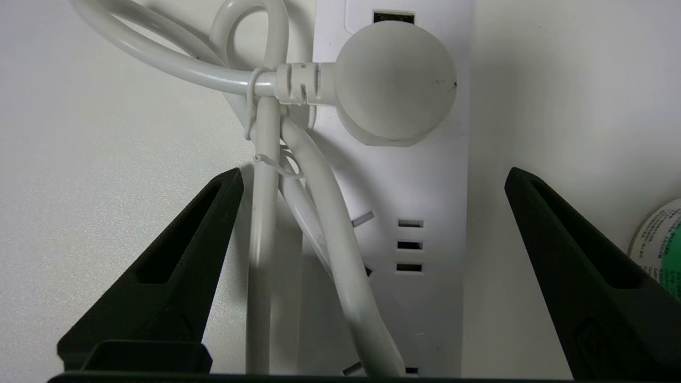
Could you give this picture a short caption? White power strip with bundled cord
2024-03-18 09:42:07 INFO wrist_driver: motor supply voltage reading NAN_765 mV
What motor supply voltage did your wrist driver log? NAN_765 mV
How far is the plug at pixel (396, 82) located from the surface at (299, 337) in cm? Around 7.6 centimetres
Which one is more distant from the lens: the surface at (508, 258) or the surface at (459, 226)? The surface at (508, 258)
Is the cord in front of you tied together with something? Yes, a thin white tie is wrapped around the bundled cord.
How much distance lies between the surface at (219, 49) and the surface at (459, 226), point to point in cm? Around 10.7 centimetres
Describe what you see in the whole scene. A white power strip lies on a pale surface between two black gripper fingers, with a round white plug at its upper end. A thick white cord, looped and tied, lies beside and partly across the strip. At the right edge, part of a round object with a printed rim and a green area is visible.
